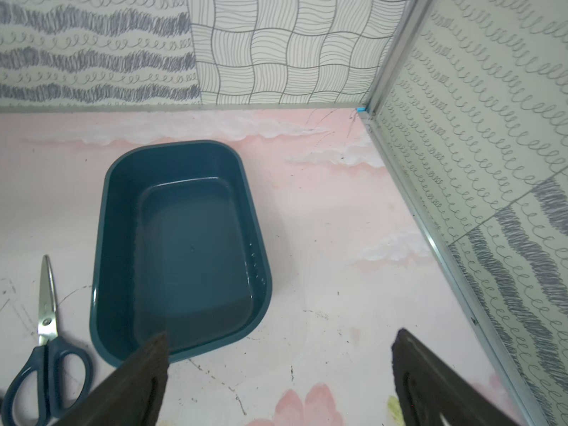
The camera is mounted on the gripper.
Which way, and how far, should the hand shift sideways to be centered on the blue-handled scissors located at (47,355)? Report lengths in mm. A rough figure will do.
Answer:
left by 233 mm
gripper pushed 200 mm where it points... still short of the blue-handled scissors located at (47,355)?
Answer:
no
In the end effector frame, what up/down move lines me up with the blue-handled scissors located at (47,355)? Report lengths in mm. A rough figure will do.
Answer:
down by 143 mm
